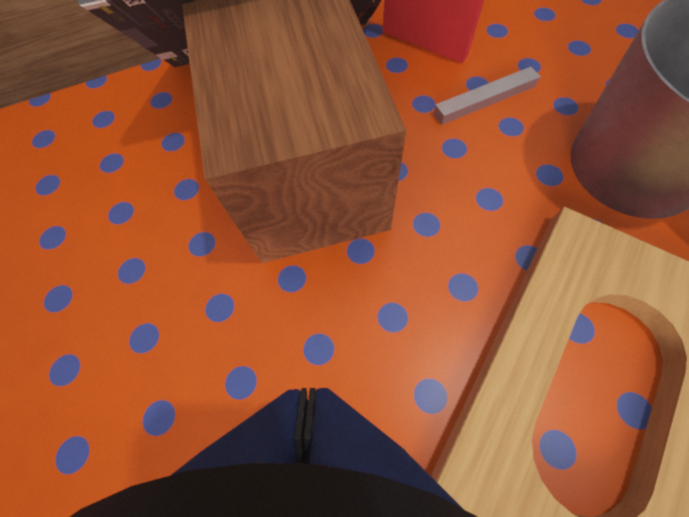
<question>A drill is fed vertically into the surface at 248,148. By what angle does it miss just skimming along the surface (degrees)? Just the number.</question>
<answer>90</answer>
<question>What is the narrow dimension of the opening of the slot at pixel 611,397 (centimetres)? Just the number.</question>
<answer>4</answer>
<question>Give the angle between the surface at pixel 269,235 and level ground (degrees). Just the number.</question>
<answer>90</answer>
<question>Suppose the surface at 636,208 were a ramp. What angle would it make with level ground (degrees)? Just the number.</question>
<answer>83</answer>
